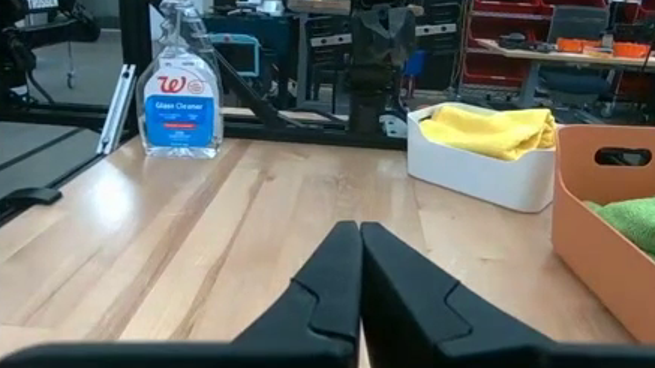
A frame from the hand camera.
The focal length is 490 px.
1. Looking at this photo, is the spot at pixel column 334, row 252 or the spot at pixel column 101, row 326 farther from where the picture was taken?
The spot at pixel column 101, row 326.
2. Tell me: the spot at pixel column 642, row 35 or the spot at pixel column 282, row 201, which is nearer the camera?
The spot at pixel column 282, row 201.
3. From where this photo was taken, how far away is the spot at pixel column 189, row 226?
Around 48.6 cm.
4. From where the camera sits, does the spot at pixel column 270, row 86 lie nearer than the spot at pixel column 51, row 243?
No.
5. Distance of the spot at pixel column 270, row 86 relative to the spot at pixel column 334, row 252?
Around 286.0 cm.
